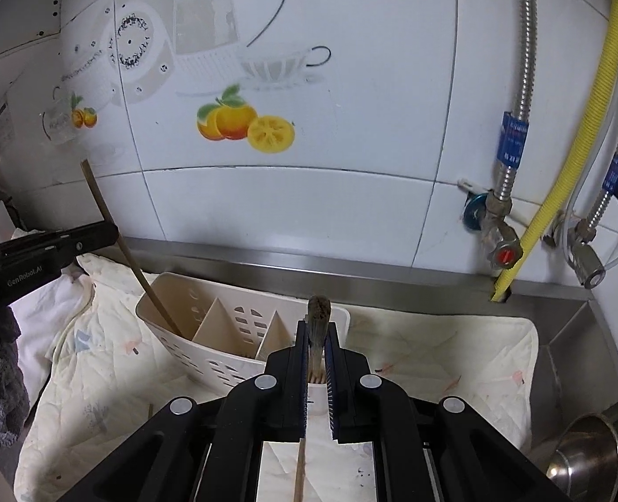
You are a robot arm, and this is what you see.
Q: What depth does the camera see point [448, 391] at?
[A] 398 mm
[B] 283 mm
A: [B]
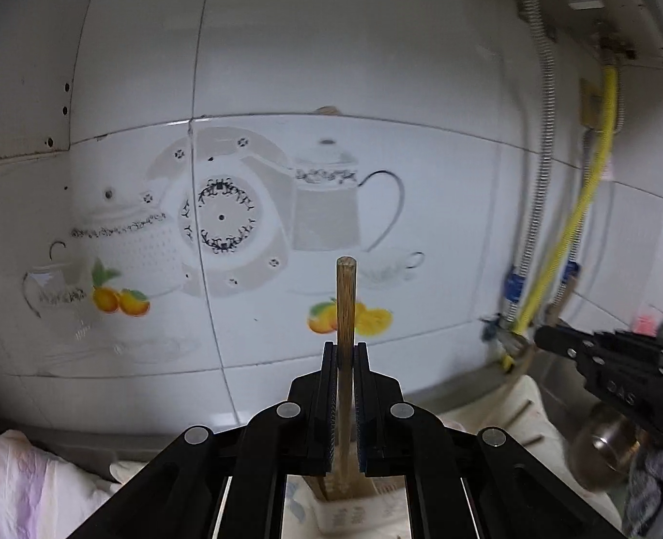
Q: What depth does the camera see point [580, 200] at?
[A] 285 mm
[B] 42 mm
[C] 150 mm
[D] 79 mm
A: [A]
